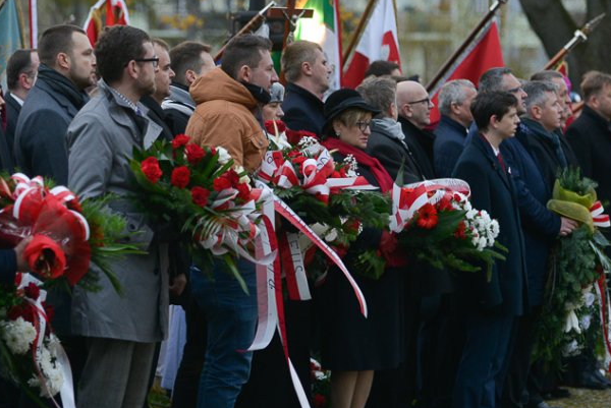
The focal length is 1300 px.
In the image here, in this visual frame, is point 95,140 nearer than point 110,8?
Yes

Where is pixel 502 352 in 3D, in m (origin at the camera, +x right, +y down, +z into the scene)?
(1.21, 0.91, 8.00)

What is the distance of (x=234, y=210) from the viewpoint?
5.80 metres

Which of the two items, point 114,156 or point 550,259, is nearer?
point 114,156

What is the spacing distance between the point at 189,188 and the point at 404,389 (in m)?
2.92

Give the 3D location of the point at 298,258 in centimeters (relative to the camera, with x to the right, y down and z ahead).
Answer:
(-4, 29, 696)

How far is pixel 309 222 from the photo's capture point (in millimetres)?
6831

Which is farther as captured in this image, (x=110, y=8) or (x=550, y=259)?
(x=110, y=8)

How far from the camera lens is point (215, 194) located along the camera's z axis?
577 centimetres

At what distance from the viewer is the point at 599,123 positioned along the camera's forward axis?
10.9 m

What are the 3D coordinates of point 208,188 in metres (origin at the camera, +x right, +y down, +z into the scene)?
(-0.43, -0.07, 5.77)

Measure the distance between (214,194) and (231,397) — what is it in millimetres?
1154

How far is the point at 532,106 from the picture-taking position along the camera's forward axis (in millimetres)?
9708

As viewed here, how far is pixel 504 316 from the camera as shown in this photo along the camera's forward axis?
7928mm

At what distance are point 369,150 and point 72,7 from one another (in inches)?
1403

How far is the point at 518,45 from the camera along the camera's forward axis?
63.5m

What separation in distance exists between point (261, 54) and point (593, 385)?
17.3ft

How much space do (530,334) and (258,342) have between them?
3.16 metres

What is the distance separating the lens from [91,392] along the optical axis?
587 cm

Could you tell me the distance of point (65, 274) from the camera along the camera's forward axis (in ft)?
17.4

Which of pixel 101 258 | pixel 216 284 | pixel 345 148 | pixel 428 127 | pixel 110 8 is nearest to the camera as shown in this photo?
pixel 101 258

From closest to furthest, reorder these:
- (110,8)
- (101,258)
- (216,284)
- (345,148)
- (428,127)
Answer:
1. (101,258)
2. (216,284)
3. (345,148)
4. (428,127)
5. (110,8)

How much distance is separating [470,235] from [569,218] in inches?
60.1
